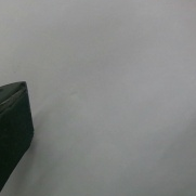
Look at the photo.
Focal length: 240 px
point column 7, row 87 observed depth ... 8.8 cm
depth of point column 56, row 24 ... 13.0 cm
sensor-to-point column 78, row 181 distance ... 9.6 cm
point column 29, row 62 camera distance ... 12.1 cm
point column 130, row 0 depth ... 13.3 cm
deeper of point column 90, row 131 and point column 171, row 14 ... Point column 171, row 14
